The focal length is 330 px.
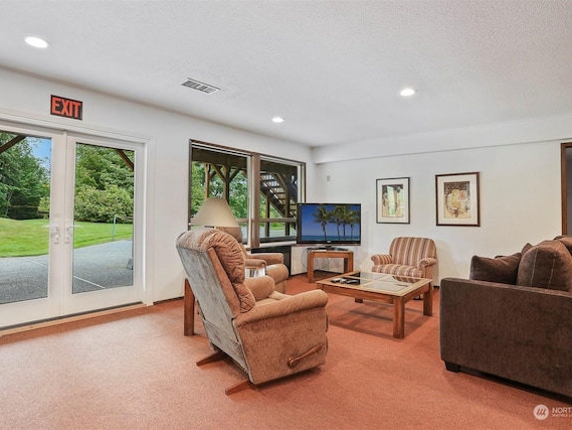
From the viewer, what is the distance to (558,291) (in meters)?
2.09

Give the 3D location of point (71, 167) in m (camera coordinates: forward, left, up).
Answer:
(3.59, 2.29, 0.51)

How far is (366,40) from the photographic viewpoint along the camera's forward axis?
259cm

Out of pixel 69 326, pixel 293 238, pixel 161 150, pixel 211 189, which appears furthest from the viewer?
pixel 293 238

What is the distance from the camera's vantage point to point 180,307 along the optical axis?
13.5 ft

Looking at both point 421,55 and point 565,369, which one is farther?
point 421,55

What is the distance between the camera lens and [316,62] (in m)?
2.98

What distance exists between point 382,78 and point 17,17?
117 inches

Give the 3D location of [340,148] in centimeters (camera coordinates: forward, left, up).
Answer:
(632, -103, 125)

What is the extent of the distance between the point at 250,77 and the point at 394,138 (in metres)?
3.26

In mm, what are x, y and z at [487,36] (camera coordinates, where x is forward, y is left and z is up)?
(2511, -1511, 1337)

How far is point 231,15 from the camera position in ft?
7.48

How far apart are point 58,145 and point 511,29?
4192 millimetres

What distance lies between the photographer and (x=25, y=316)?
3302mm

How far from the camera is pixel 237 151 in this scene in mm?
5240

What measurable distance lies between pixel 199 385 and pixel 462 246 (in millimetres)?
4389

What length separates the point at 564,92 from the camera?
11.6 feet

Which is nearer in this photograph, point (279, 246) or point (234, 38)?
point (234, 38)

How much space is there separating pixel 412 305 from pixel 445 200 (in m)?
1.93

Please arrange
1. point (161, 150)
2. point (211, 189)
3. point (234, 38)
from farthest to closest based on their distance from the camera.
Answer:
1. point (211, 189)
2. point (161, 150)
3. point (234, 38)

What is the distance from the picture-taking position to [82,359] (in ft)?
8.64

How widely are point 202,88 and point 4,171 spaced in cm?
207

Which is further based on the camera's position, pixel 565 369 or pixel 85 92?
pixel 85 92
